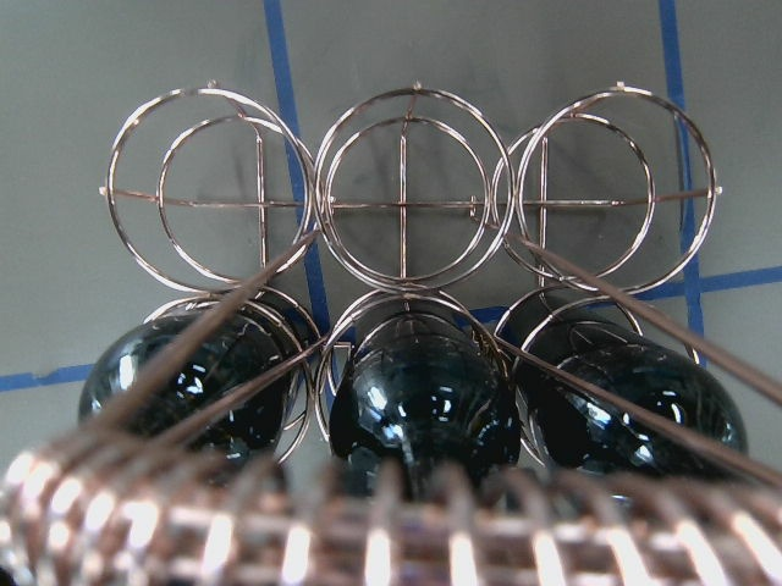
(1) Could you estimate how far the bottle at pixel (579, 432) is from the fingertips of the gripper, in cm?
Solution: 7.0 cm
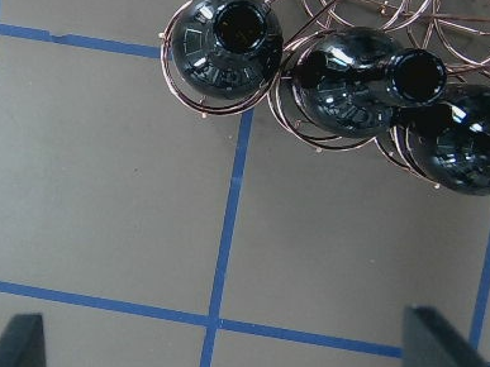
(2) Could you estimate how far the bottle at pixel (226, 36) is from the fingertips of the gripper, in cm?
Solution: 14.9 cm
